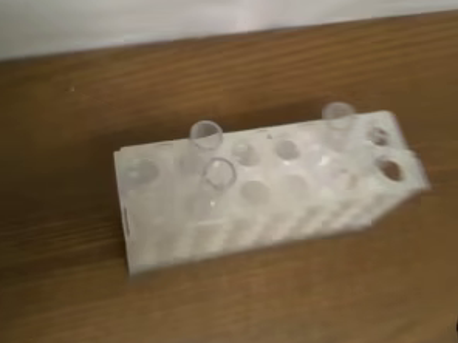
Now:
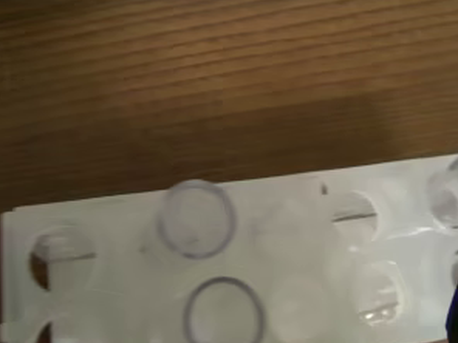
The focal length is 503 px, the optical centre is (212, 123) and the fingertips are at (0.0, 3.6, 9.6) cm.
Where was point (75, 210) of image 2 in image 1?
[149, 148]
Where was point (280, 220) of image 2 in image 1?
[248, 152]
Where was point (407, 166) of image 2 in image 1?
[313, 123]
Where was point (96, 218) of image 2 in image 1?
[159, 152]
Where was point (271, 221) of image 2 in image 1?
[244, 155]
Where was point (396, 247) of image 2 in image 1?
[308, 163]
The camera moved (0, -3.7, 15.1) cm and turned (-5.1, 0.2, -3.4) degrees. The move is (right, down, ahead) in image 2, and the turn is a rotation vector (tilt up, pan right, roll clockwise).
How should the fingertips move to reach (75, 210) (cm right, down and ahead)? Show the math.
Match in image 1: (149, 148)
Lens distortion: small
Without the rotation = (149, 148) rotated by (5.1, -0.2, 3.4) degrees = (147, 99)
Parallax in y = 99 - 210 = -111 px
Pixels from centre = 99 - 123 = -24 px
Depth = (focal length * move down - pixels from centre * move ahead) / parallax = (503 * (-3.7) - (-24) * 15.1) / (-111) = (-1861.1 - (-362.4)) / (-111) = -1498.7 / (-111) = 13.5 cm
Right of the camera = (x - centre x) * depth / focal length = (75 - 212) * 13.5 / 503 = -3.7 cm
Down from the camera = (y - centre y) * depth / focal length = (210 - 123) * 13.5 / 503 = 2.3 cm
From the fingertips = (right, down, depth) - fingertips = (-3.7, 2.3, 13.5) - (0.0, 3.6, 9.6) = (-3.7, -1.3, 3.9) cm
Between the fingers? no
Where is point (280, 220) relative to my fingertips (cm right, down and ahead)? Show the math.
Match in image 1: (248, 152)
Lens distortion: small
Without the rotation = (248, 152) rotated by (5.1, -0.2, 3.4) degrees = (246, 109)
Parallax in y = 109 - 220 = -111 px
Pixels from centre = 109 - 123 = -14 px
Depth = (focal length * move down - pixels from centre * move ahead) / parallax = (503 * (-3.7) - (-14) * 15.1) / (-111) = (-1861.1 - (-211.4)) / (-111) = -1649.7 / (-111) = 14.9 cm
Right of the camera = (x - centre x) * depth / focal length = (280 - 212) * 14.9 / 503 = 2.0 cm
Down from the camera = (y - centre y) * depth / focal length = (220 - 123) * 14.9 / 503 = 2.9 cm
From the fingertips = (right, down, depth) - fingertips = (2.0, 2.9, 14.9) - (0.0, 3.6, 9.6) = (2.0, -0.7, 5.3) cm
Between the fingers? no
